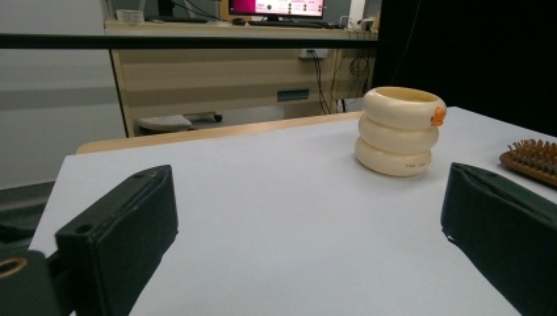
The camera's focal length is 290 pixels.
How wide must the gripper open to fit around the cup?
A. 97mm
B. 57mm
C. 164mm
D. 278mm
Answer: A.
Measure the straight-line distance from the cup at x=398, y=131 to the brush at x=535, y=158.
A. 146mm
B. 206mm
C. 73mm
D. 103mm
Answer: B.
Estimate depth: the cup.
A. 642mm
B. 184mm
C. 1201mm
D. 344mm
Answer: D.
